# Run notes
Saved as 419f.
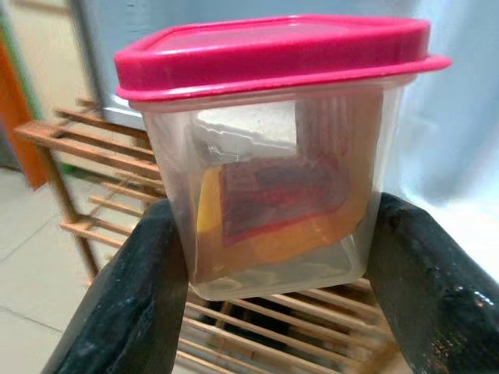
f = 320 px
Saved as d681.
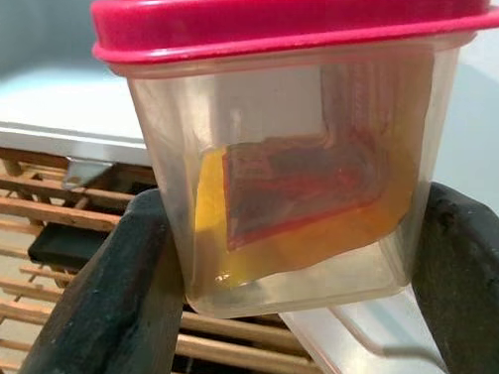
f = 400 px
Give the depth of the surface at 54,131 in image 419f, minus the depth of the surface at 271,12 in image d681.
0.376 m.

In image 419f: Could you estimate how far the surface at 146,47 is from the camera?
0.071 m.

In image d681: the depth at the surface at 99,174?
0.365 m.

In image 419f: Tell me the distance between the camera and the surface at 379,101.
0.065 m.

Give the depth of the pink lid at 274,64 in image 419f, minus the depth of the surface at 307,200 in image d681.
-0.026 m.

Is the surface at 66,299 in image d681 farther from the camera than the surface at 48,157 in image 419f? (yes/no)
No.

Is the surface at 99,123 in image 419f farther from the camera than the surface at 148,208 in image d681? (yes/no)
Yes.

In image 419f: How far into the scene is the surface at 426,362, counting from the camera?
0.064 m.

